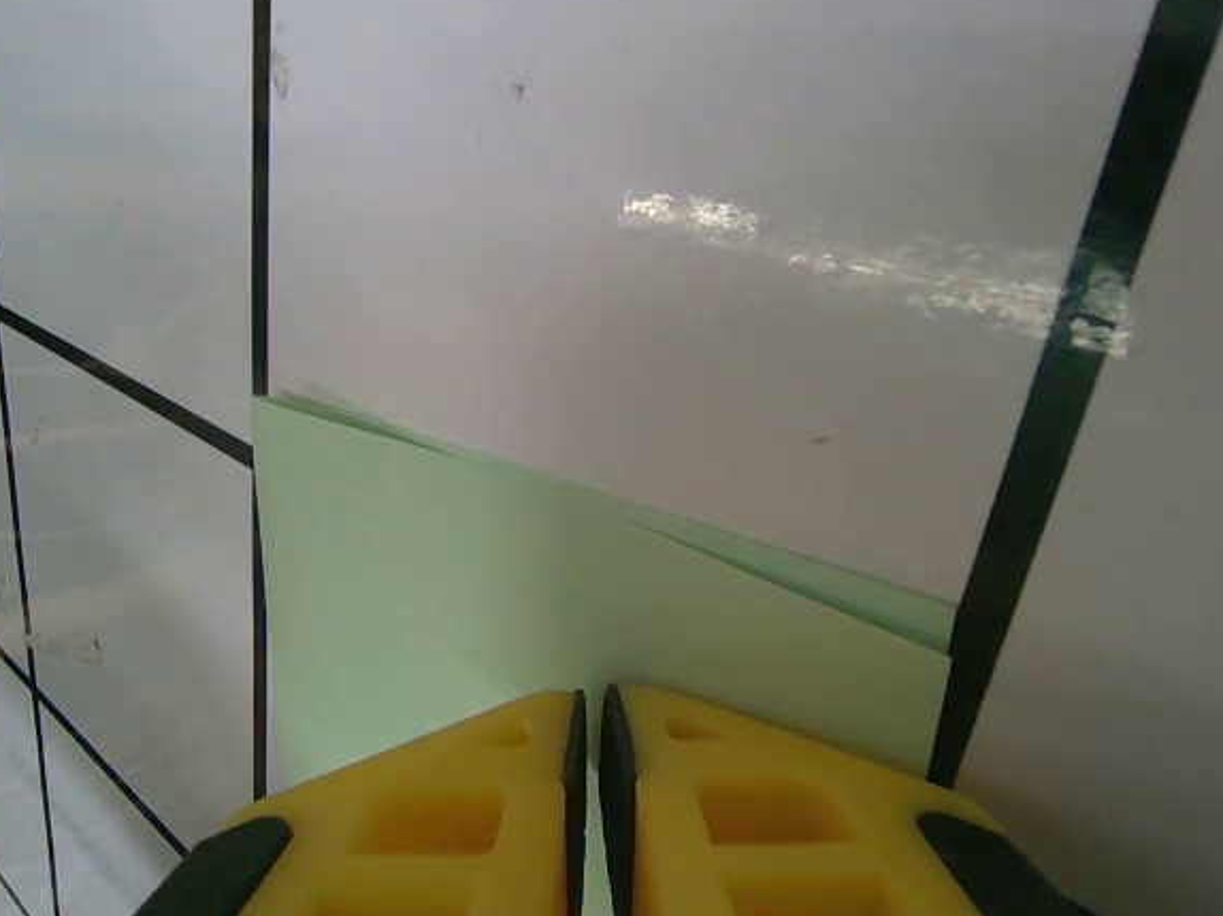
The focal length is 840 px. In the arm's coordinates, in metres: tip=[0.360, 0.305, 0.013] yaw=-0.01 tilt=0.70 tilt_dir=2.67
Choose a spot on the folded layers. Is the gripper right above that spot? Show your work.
Folded layers: at (523, 584)
Spot straight below the gripper: (609, 725)
Offset right in the image ≈ -0.011 m
Offset up in the image ≈ 0.015 m
Image right, in the arm's axes = (cos(yaw), sin(yaw)) = (cos(-0.01), sin(-0.01)) = (1.000, -0.010)
Image up, in the arm's axes = (-sin(yaw), cos(yaw)) = (0.010, 1.000)
Move = offset right × image right + offset up × image up = -0.011 × (1.000, -0.010) + 0.015 × (0.010, 1.000) = (-0.011, 0.015) m
Target = tip + move = (0.360, 0.305) + (-0.011, 0.015) = (0.349, 0.320) m
Distance to move = √((-0.011)² + 0.015²) = 0.019 m
Lined up (within 0.02 m)? 0.019 < 0.02, so yes
